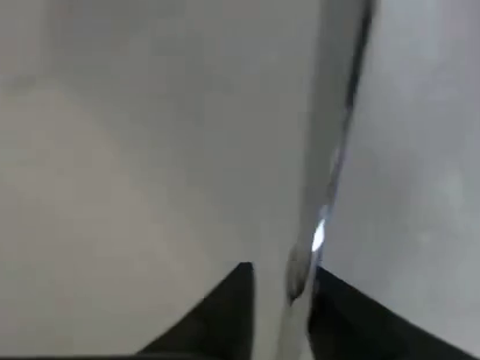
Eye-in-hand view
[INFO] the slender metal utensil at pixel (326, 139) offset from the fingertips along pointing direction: 1.8 cm
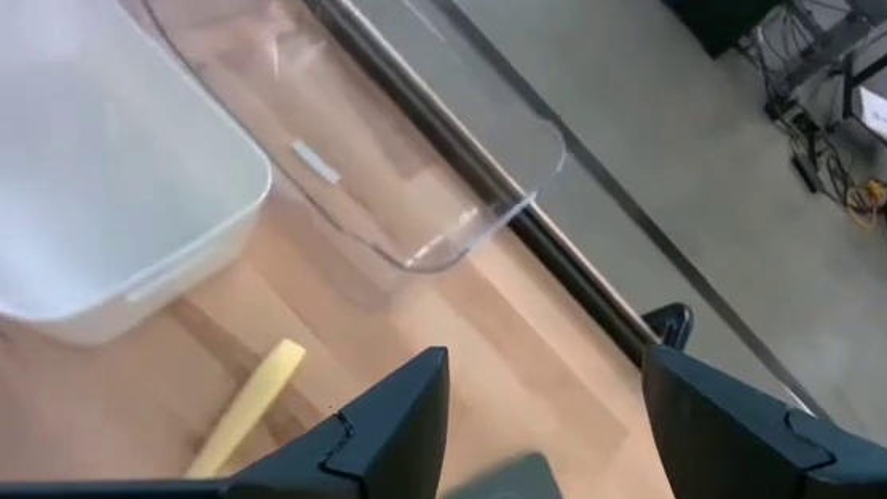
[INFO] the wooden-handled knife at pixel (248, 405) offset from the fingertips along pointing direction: 16.5 cm
